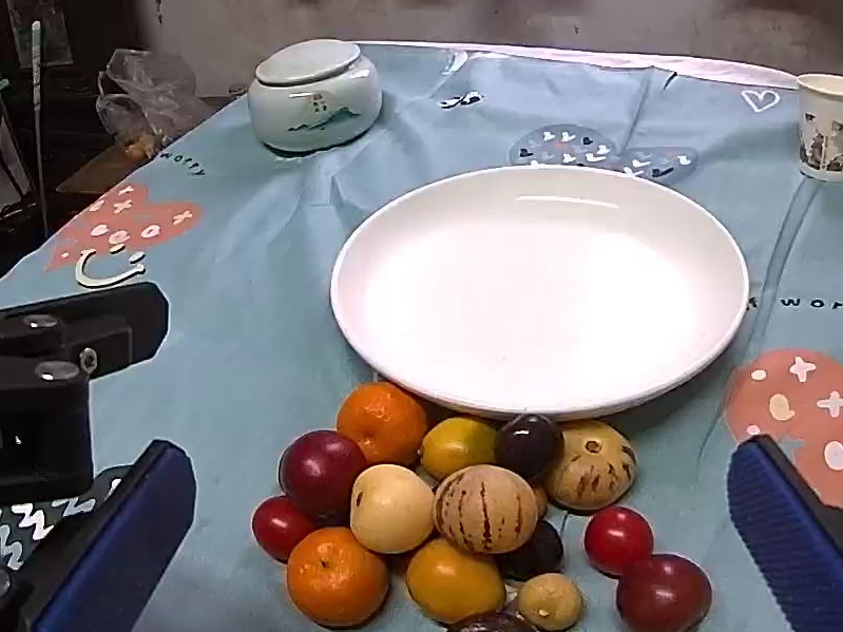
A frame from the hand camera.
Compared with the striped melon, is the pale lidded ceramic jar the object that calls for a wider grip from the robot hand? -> yes
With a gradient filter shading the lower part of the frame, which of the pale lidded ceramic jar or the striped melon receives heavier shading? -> the striped melon
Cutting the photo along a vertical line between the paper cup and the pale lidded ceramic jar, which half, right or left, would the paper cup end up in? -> right
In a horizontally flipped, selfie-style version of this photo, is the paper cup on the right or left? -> left
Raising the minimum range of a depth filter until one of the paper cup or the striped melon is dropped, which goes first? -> the striped melon
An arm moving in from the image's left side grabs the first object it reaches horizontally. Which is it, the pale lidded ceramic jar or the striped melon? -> the pale lidded ceramic jar
